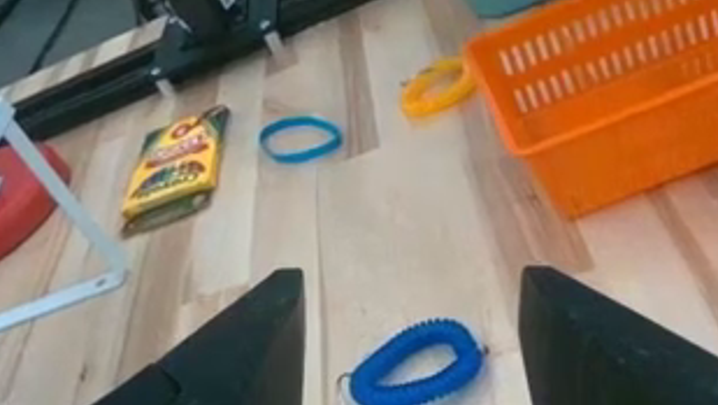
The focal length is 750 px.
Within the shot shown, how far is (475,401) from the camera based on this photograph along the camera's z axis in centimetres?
31.1

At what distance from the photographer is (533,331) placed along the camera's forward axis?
0.100m

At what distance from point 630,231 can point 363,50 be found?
29.7cm

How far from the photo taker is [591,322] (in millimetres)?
86

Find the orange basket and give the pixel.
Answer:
[649, 89]

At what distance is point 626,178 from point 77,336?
32.3 cm

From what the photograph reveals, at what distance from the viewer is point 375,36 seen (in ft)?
1.936

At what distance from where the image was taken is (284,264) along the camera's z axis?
0.425 metres

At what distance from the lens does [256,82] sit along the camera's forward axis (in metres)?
0.612

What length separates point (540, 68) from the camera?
1.361 feet

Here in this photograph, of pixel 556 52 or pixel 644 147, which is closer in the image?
pixel 644 147

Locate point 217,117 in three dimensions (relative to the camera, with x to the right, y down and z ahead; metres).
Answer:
(-0.109, -0.066, 0.576)

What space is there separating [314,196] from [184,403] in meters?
0.397

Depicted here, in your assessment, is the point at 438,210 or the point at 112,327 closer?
the point at 438,210

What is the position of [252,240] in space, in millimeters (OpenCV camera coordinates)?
(-65, 23, 455)

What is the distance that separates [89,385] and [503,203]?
0.803 feet

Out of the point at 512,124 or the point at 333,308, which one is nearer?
the point at 333,308

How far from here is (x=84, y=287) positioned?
0.485m
